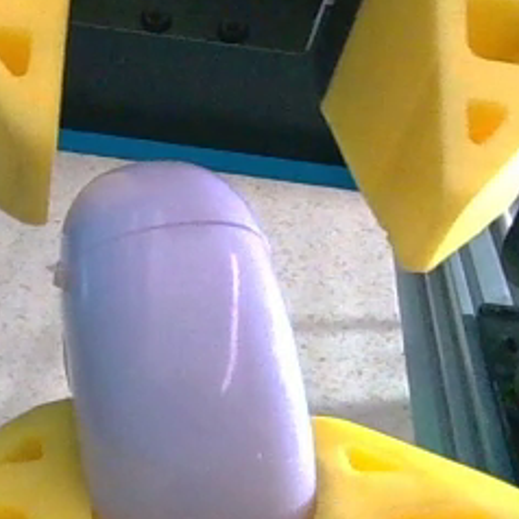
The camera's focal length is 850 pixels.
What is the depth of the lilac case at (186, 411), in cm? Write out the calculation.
Physical span: about 1.9 cm
Endpoints: (79, 431), (304, 391)
Span in pixels = sqrt((304 - 79)^2 + (431 - 391)^2) = 229 px
Distance from the camera = focal length * physical span / span in pixels = 850 * 1.9 / 229 = 7.1 cm
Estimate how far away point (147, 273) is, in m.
0.07
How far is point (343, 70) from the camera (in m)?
0.15
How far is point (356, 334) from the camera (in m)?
0.55
